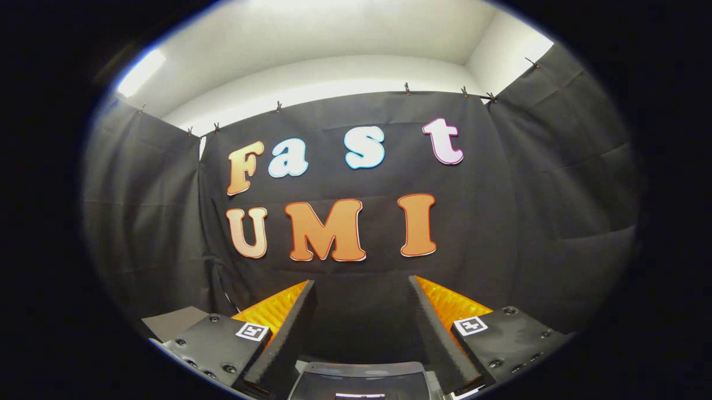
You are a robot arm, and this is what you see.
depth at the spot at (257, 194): 92.9 cm.
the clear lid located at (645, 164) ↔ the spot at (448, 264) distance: Not found.
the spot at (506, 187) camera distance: 75.5 cm.
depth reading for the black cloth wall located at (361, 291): 79.6 cm.
